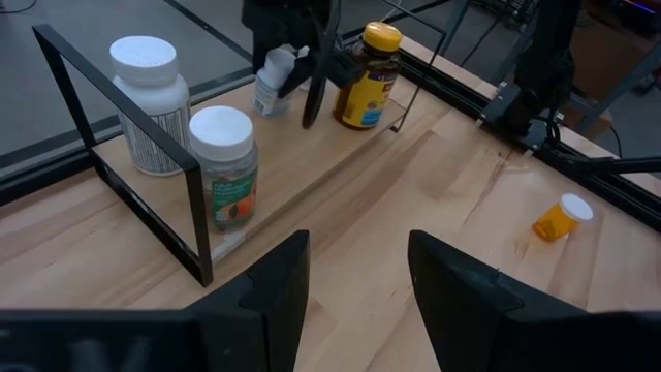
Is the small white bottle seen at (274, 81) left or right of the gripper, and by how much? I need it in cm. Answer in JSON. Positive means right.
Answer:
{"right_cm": -8.4}
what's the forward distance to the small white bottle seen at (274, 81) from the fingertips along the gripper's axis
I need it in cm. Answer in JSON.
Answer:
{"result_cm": 33.8}
